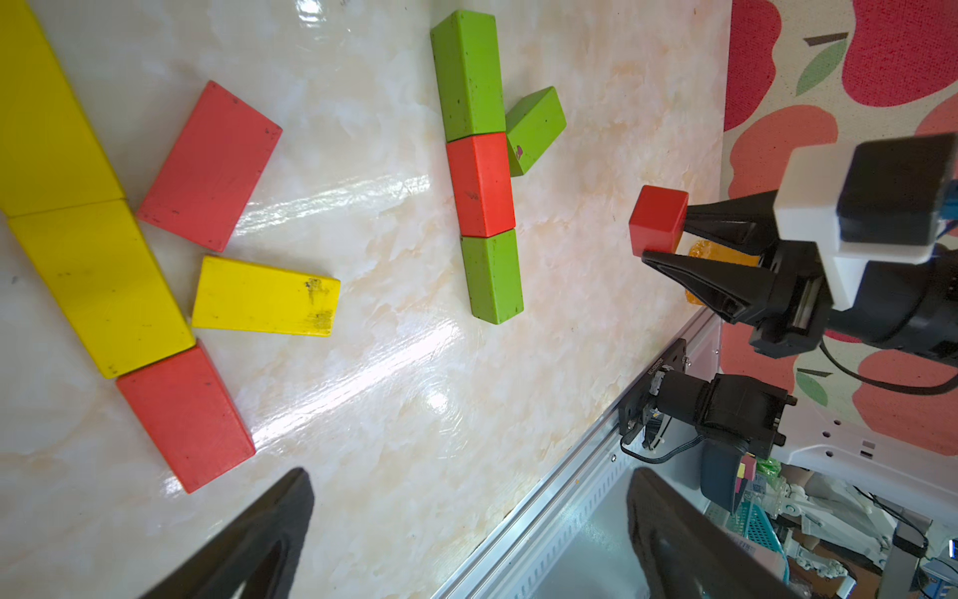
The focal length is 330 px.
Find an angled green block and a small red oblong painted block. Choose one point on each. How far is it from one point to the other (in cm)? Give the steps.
Angled green block: at (534, 119), depth ~ 23.5 cm
Small red oblong painted block: at (477, 154), depth ~ 20.9 cm
Gap across the image ~ 5.2 cm
Depth gap = 23.5 - 20.9 = 2.6 cm
Total distance = sqrt(gap across the image**2 + depth gap**2) = sqrt(5.2**2 + 2.6**2) = 5.8 cm
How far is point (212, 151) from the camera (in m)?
0.14
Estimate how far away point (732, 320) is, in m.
0.22
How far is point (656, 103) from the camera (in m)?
0.39
